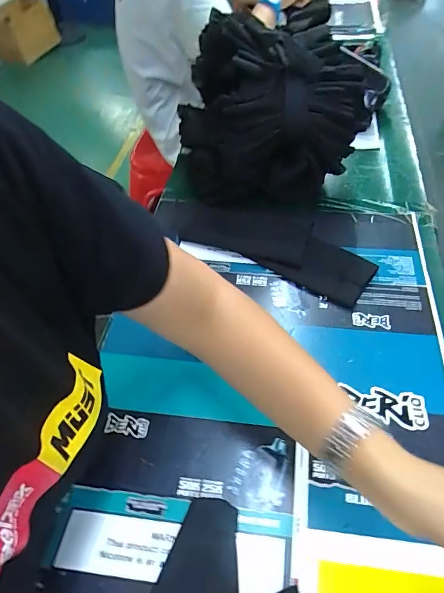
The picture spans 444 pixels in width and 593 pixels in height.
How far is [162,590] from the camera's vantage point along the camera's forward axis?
1.006 ft

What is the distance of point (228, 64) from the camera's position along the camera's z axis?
0.47 metres

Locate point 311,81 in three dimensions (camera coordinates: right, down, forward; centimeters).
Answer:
(10.5, -25.3, 46.0)

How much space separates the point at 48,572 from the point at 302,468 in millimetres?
221

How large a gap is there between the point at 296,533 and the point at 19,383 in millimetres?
251

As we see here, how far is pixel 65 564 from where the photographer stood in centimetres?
32.1

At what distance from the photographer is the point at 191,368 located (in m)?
0.43

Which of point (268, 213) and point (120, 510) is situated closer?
point (120, 510)

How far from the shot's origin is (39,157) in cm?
22.1

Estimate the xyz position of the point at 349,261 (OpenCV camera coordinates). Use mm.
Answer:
(162, -45, 492)

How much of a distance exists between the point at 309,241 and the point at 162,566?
37.7 centimetres

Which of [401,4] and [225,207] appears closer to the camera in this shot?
[225,207]

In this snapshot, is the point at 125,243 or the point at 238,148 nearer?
the point at 125,243

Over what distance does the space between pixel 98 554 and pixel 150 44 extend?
911 millimetres

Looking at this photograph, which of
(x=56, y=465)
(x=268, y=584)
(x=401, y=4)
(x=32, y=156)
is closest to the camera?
(x=32, y=156)

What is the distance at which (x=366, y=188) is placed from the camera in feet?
1.94

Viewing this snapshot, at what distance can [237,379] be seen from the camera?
344 mm

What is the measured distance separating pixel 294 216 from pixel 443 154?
1.033 feet

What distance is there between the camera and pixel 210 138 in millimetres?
536

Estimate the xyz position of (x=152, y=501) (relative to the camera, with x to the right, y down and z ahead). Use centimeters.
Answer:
(-5.9, 17.8, 34.8)

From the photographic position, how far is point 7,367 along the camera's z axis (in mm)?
207

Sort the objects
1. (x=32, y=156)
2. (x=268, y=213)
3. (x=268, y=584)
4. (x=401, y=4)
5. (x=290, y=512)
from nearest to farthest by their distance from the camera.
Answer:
1. (x=32, y=156)
2. (x=268, y=584)
3. (x=290, y=512)
4. (x=268, y=213)
5. (x=401, y=4)

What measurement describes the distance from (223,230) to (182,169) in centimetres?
17.9
